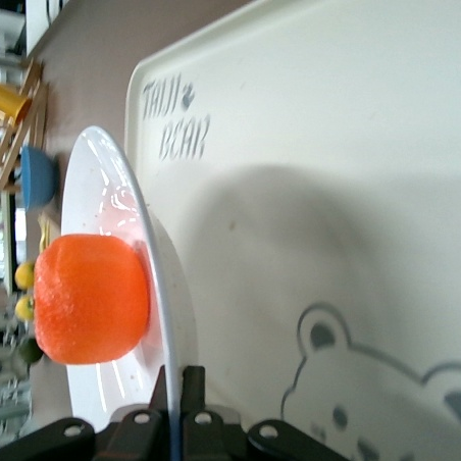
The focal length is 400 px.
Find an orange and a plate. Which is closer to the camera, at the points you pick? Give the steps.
Orange: at (91, 295), depth ≈ 18.4 cm
Plate: at (102, 198), depth ≈ 23.9 cm
Depths: 18.4 < 23.9
Answer: orange
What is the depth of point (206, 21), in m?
0.276
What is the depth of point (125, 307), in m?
0.191
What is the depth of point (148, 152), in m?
0.365
